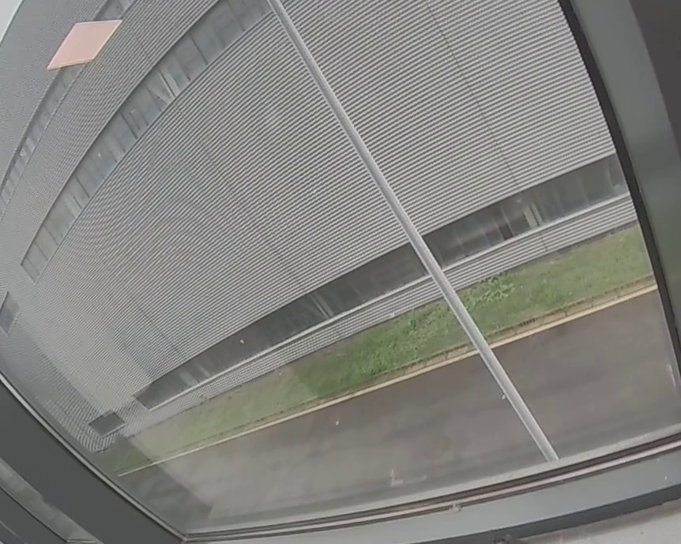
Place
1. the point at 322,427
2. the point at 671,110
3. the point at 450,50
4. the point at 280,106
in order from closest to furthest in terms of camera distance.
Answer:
the point at 671,110 → the point at 450,50 → the point at 280,106 → the point at 322,427

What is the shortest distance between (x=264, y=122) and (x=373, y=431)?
0.471 metres

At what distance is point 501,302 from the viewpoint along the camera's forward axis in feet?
1.487

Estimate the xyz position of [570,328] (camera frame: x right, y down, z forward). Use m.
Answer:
(0.272, 0.066, 0.436)

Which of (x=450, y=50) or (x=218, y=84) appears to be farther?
(x=218, y=84)

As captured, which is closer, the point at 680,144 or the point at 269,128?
the point at 680,144

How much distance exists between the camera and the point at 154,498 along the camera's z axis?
1.073m

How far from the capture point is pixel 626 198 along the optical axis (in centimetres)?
34.3

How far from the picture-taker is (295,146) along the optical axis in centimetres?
45.6

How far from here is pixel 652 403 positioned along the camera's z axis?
0.435 meters

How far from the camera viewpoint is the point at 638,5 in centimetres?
15.9

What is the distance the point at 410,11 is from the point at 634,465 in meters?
0.658

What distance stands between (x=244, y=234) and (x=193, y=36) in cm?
23.4

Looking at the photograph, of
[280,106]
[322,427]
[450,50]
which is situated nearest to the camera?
[450,50]

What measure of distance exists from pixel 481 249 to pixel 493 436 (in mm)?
313

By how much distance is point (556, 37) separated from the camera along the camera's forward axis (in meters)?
0.311

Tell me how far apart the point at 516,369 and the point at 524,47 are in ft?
1.253

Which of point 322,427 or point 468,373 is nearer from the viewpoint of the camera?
point 468,373

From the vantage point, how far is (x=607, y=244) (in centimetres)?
37.3

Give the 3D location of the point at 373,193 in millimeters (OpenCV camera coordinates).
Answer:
(33, -84, 447)

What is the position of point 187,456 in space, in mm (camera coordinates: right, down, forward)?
(-356, 385, 873)

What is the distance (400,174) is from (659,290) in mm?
317

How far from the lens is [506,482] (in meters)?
0.592
